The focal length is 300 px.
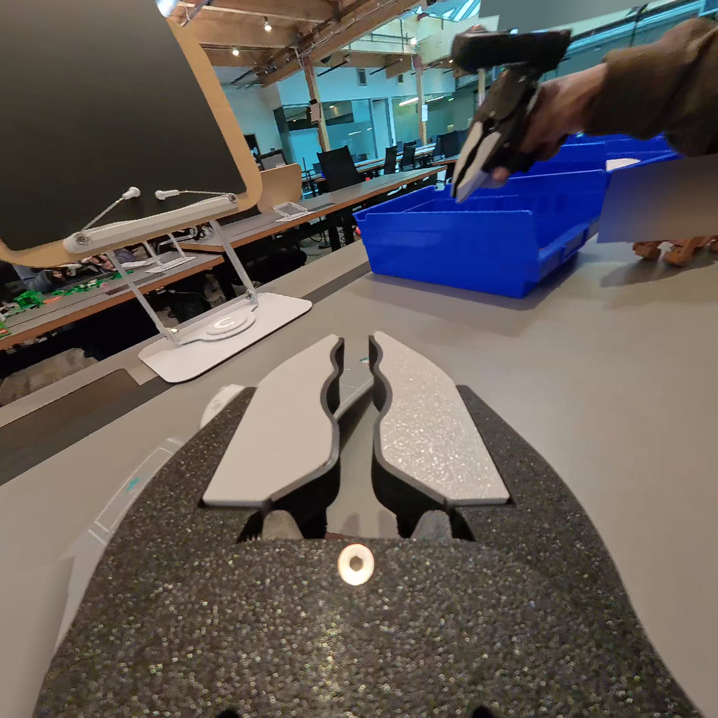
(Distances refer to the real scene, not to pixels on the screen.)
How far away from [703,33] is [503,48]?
0.188 metres

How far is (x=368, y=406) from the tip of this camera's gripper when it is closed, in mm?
132

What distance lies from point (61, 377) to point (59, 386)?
281.2 cm

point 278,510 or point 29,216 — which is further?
point 29,216

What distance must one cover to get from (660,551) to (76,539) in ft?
1.142

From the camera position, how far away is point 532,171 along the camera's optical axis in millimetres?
750

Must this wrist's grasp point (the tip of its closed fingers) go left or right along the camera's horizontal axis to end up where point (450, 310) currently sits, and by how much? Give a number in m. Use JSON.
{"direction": "right", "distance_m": 0.115}

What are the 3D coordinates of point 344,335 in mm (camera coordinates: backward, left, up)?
(-378, 18, 29)

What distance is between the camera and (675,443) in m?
0.187

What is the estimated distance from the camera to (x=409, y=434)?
79 mm

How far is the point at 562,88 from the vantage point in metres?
0.348

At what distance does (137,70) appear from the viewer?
1.219 feet

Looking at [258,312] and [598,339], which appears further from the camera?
[258,312]

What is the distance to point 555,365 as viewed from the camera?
262 mm

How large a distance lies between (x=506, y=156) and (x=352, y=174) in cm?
307.8

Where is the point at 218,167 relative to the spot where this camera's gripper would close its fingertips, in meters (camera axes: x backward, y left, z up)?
(-0.292, 0.203, 0.268)

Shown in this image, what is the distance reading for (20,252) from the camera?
0.313 m

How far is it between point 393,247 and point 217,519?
46.3 cm

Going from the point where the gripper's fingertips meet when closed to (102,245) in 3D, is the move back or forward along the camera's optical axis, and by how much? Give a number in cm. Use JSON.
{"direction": "forward", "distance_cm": 21.0}

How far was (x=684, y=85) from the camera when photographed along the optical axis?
313 mm

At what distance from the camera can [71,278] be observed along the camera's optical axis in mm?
1660

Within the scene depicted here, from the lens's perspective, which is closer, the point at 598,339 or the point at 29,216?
the point at 598,339

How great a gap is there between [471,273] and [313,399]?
1.212 feet

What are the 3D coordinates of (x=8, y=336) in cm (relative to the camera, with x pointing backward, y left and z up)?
(-109.2, 127.2, 8.1)

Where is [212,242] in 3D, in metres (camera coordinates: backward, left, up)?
(-1.671, 0.814, 0.644)

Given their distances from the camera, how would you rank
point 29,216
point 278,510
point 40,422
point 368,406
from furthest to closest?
point 40,422
point 29,216
point 368,406
point 278,510

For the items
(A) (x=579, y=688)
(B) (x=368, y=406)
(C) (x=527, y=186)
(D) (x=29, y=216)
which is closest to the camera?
(A) (x=579, y=688)
